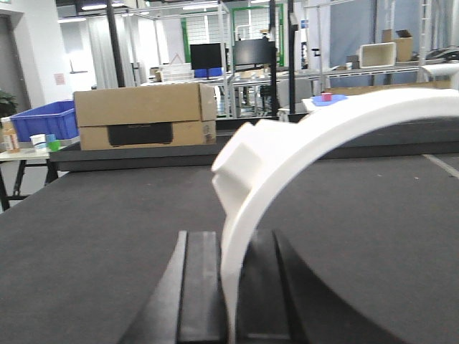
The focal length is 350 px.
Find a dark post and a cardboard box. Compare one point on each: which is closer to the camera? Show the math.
Dark post: pixel (110, 14), depth ≈ 198.3 cm
Cardboard box: pixel (158, 115), depth ≈ 117.2 cm
Depths: 117.2 < 198.3
Closer: cardboard box
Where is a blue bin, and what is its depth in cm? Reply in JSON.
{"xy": [54, 118], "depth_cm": 177.5}
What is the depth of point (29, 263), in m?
0.709
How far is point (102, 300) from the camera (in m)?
0.570
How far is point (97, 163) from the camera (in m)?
1.230
